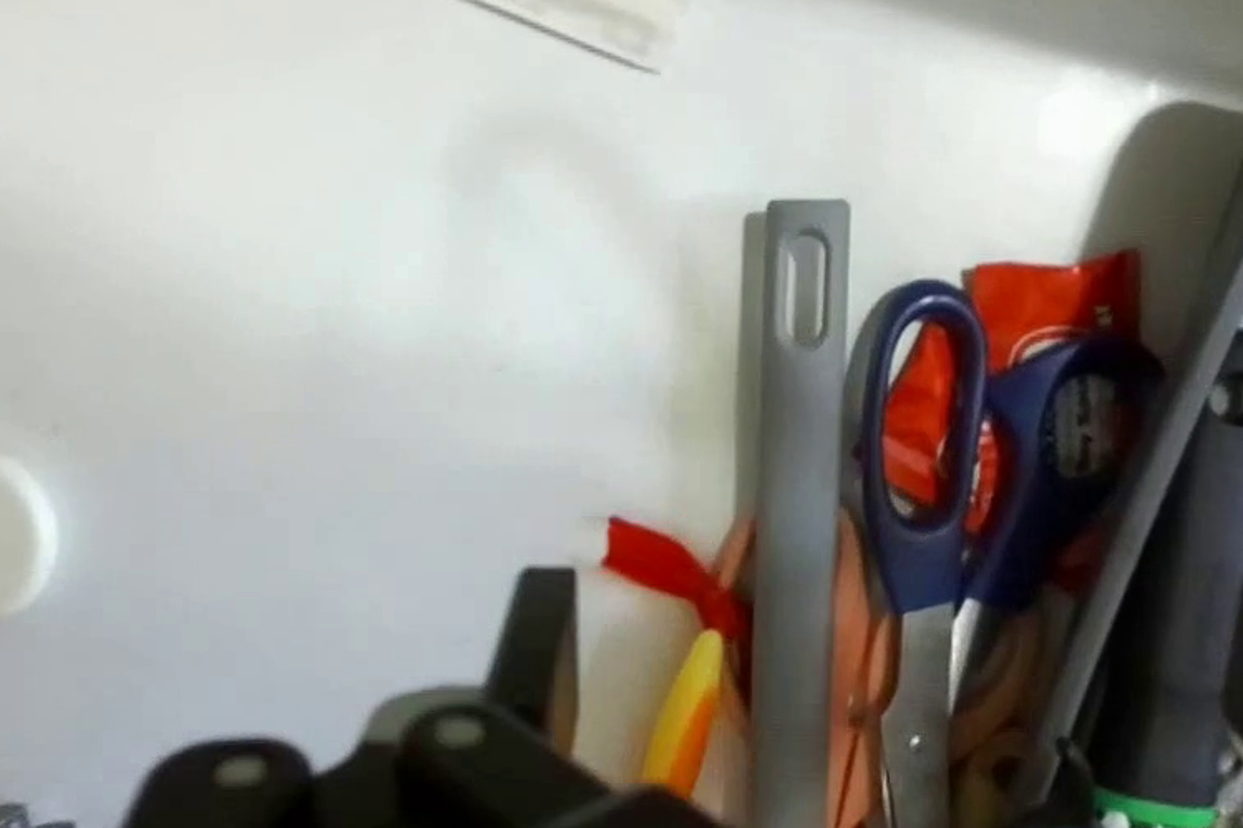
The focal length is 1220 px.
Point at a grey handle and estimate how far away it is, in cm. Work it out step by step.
Position in the image: (804, 223)
Opposite edges: (758, 541), (837, 543)
Size in the image = √((837 - 758)² + (543 - 541)²) = 79 px
True size ≈ 1.9 cm
Depth = focal length · true size / size in the image = 1220 · 1.9 / 79 = 29.3 cm
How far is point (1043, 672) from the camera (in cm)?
29.4
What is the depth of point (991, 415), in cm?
29.8
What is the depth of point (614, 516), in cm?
31.3
